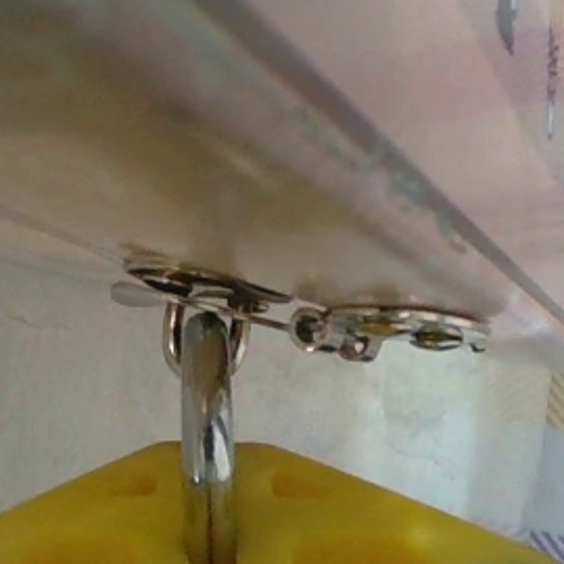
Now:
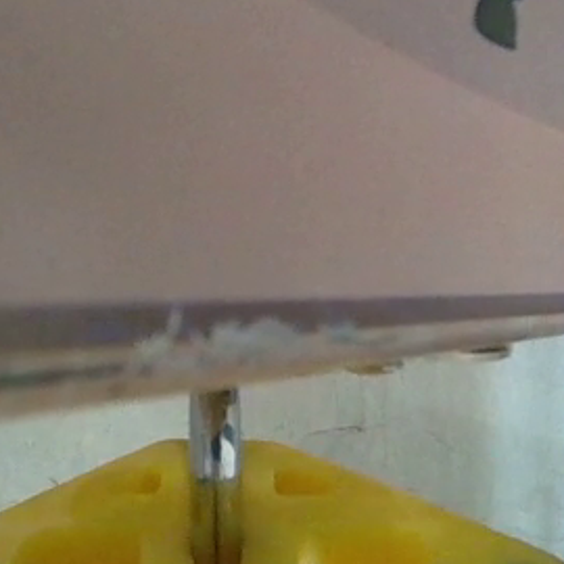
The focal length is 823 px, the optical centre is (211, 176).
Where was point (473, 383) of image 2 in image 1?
out of view
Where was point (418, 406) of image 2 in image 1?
out of view
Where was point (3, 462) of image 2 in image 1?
out of view
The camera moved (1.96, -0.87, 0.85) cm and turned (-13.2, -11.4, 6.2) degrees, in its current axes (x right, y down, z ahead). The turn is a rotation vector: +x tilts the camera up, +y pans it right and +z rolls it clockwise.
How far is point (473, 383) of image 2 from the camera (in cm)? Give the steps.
Same point in image 1: out of view, so can't triangulate
Estimated depth ≈ 26.5 cm
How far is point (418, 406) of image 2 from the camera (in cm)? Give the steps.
Same point in image 1: out of view, so can't triangulate
Estimated depth ≈ 23.7 cm
